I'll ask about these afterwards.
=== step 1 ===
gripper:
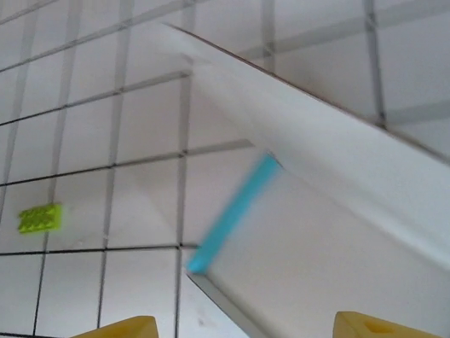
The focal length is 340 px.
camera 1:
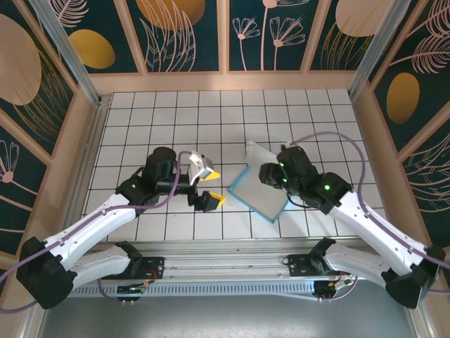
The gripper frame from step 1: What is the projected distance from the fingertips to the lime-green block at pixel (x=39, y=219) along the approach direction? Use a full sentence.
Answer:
Measured along the approach axis, the fingertips are short of the lime-green block at pixel (x=39, y=219) by 30.4 cm.
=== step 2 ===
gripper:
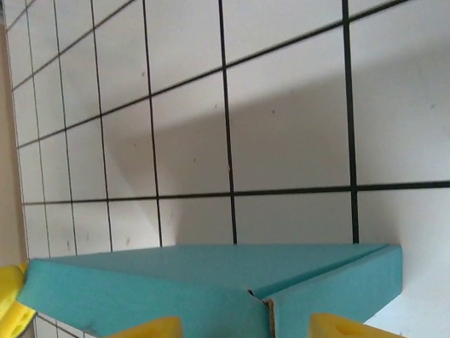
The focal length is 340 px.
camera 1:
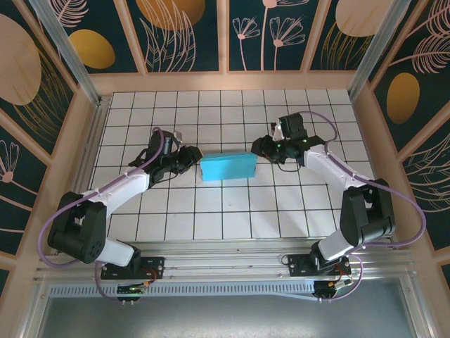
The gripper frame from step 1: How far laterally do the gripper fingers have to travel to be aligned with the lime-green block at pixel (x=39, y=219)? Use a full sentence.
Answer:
Taken left-right from the claw, the lime-green block at pixel (x=39, y=219) is located 25.3 cm left.
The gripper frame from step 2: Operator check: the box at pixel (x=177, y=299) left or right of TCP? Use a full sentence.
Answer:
To reach the box at pixel (x=177, y=299), the hand has to go left.
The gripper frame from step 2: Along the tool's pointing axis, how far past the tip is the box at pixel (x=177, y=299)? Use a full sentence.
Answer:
For the fingertips to be even with the box at pixel (x=177, y=299), the arm must advance 2.2 cm.
